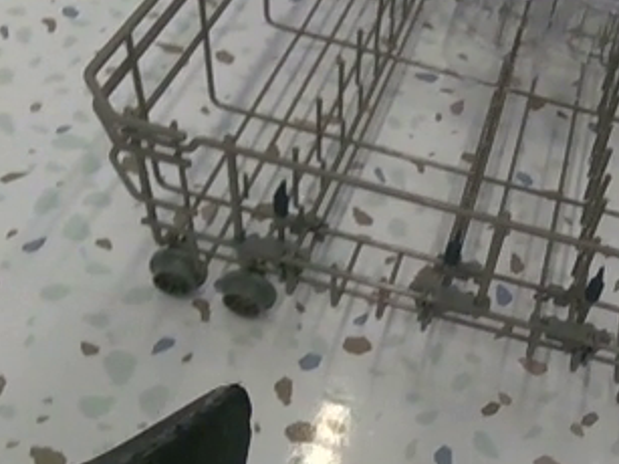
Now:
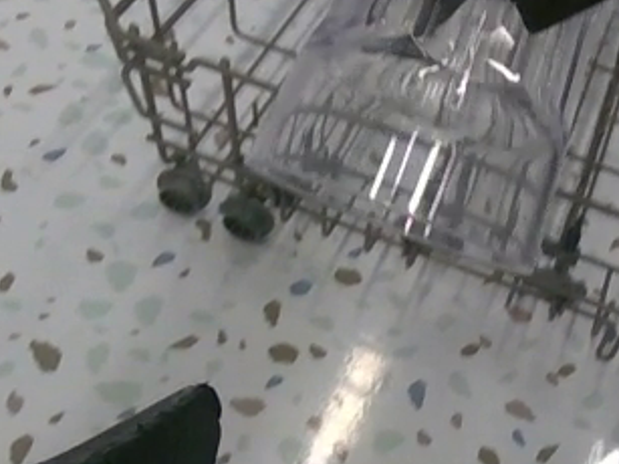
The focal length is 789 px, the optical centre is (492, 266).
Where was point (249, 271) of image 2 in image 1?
[254, 349]
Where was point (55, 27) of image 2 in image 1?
[20, 110]
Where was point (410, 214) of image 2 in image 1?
moved
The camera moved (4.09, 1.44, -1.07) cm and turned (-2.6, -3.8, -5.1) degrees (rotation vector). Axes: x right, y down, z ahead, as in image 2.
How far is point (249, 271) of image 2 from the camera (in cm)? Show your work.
In image 1: (254, 349)
Lens distortion: small
Corrected for the turn = (254, 349) rotated by (2.6, 3.8, 5.1) degrees = (306, 293)
Disparity in x = 306 - 249 = 57 px
Pixels from centre = 306 - 492 = -186 px
Depth = (focal length * move right - pixels from centre * move ahead) / disparity = (789 * 4.09 - (-186) * (-1.07)) / 57 = (3227.01 - 199.02) / 57 = 3027.99 / 57 = 53.1 cm
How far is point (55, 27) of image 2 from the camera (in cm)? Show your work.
In image 1: (20, 110)
Lens distortion: too large to triangulate
Depth: about 60.8 cm
